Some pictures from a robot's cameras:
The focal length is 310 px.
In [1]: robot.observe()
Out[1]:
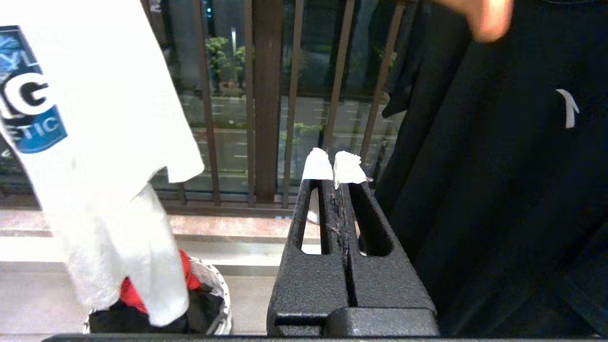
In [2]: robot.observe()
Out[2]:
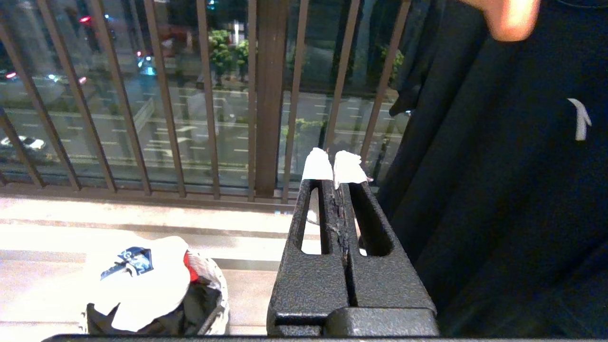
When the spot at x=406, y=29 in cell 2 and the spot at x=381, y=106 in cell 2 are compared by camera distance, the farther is the spot at x=381, y=106 in cell 2.
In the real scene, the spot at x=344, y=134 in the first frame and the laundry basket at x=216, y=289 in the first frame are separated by 61.5 centimeters, point to point.
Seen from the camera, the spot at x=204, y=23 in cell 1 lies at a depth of 80.3 centimeters.
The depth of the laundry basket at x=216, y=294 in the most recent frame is 79.9 centimeters.
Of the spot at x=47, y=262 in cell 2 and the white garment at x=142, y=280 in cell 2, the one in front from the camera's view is the white garment at x=142, y=280 in cell 2.
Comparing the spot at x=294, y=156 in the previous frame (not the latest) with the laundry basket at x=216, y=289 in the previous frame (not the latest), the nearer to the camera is the laundry basket at x=216, y=289 in the previous frame (not the latest).
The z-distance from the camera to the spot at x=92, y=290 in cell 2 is 78.8 centimeters.
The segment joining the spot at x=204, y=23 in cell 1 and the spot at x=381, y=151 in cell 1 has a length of 66.7 centimeters.
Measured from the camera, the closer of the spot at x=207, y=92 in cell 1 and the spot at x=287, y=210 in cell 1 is the spot at x=207, y=92 in cell 1.
